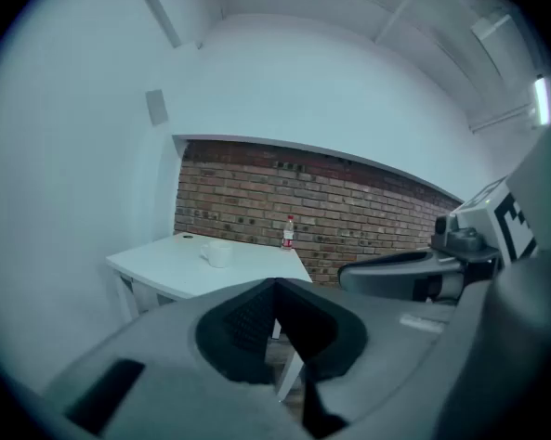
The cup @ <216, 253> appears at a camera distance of 50.7 cm.
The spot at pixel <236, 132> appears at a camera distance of 71.9 cm.
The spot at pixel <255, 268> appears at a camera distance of 58.3 cm.
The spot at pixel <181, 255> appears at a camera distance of 54.4 cm.
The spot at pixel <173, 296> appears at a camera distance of 32.9 cm.
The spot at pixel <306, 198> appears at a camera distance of 92.5 cm.
